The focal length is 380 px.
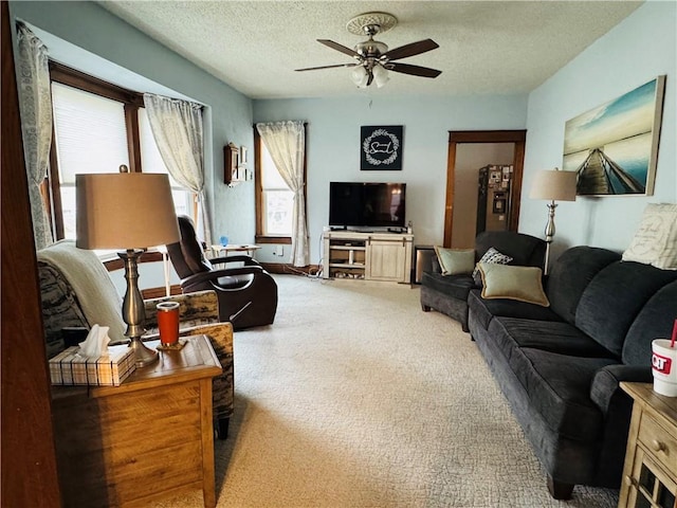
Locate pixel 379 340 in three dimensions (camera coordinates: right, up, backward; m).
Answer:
(0.36, -0.76, -3.35)

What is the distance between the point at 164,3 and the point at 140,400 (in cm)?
282

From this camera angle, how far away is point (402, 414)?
223 cm

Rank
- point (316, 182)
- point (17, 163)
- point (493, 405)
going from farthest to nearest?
1. point (316, 182)
2. point (493, 405)
3. point (17, 163)

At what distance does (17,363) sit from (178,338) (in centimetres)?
67

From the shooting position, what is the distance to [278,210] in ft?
19.6

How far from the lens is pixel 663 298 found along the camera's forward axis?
1860mm

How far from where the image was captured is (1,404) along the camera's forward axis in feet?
3.29

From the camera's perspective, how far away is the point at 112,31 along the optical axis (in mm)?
3004

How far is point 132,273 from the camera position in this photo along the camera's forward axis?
57.6 inches

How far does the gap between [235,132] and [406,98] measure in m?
2.44

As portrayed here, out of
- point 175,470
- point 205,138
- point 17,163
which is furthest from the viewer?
point 205,138

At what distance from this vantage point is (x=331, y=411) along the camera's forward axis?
2.25 m

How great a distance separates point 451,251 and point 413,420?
2.30 metres

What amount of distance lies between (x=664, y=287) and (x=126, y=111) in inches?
187

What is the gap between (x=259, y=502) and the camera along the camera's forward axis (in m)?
1.59

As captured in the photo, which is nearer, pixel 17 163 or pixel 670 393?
pixel 17 163

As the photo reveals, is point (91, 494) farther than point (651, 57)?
No

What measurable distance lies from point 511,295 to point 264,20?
2.93m

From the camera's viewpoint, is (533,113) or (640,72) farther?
(533,113)

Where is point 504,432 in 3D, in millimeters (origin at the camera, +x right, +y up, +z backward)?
(904, -973, -2080)

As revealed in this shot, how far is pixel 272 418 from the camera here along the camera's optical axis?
2.17 metres

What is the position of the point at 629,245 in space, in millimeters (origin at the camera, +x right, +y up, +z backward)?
(1872, 58, -2447)
